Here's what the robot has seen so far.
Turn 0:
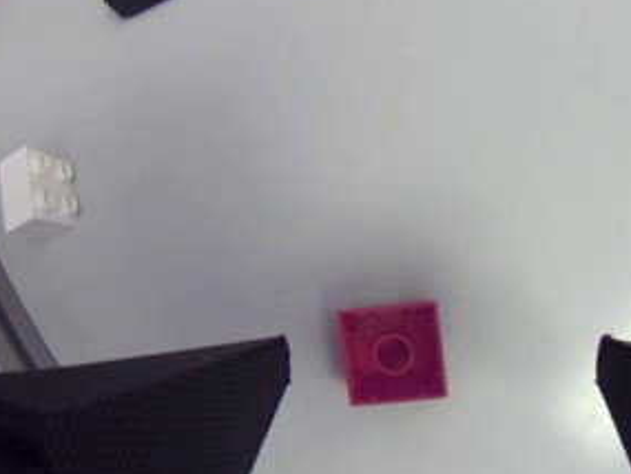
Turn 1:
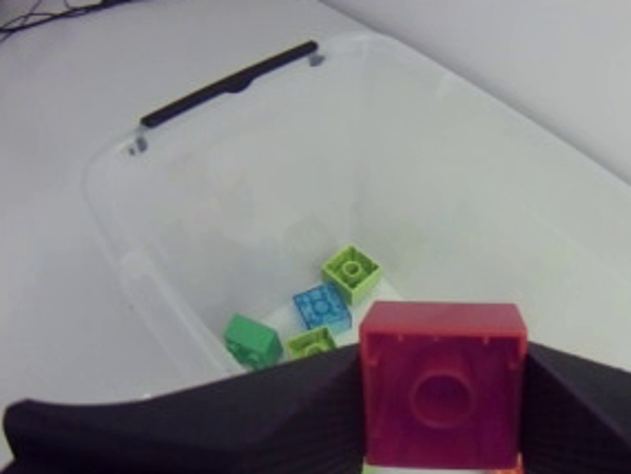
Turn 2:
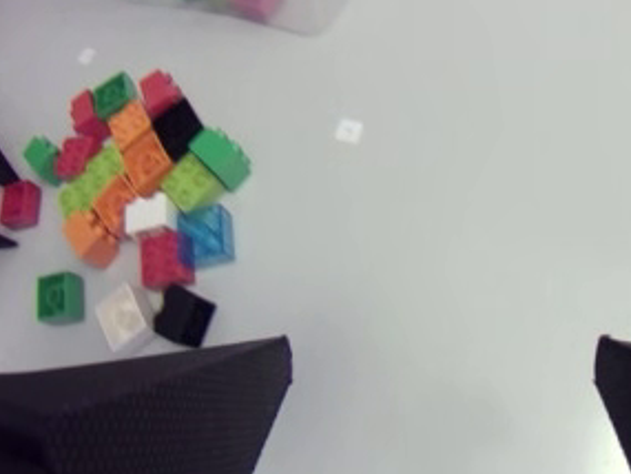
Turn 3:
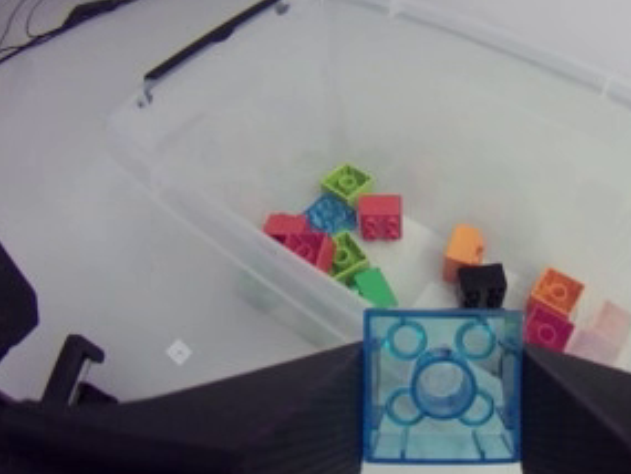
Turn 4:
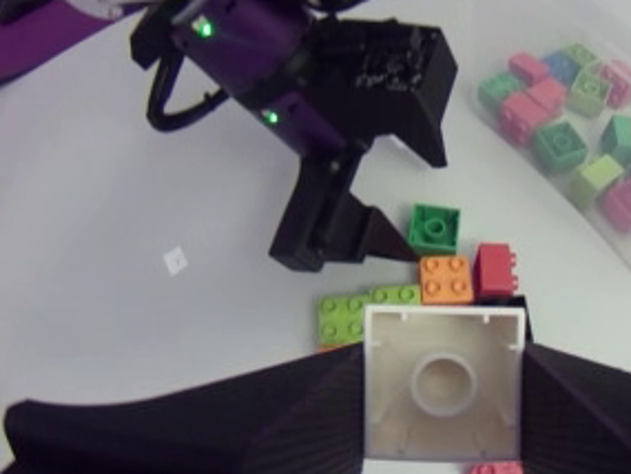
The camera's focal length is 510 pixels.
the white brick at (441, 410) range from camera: 9.4 centimetres.
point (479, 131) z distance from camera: 38.5 centimetres.
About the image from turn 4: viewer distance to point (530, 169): 36.0 centimetres.
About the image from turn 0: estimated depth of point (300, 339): 18.6 centimetres.
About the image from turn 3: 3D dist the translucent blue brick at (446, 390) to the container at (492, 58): 22.9 centimetres.
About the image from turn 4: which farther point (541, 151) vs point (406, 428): Point (541, 151).
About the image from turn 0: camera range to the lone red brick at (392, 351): 16.2 centimetres.
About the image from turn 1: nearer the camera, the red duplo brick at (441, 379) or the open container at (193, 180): The red duplo brick.
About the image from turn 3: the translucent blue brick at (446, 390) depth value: 9.2 centimetres.
